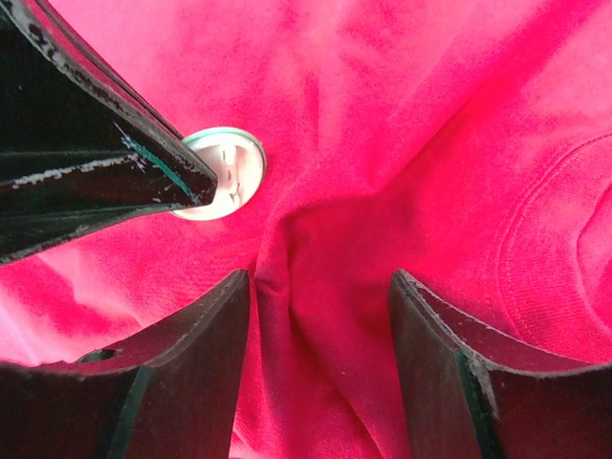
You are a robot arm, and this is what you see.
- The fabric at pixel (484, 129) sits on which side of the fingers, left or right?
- right
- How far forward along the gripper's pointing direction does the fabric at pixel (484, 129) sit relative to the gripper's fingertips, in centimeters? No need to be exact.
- 5 centimeters
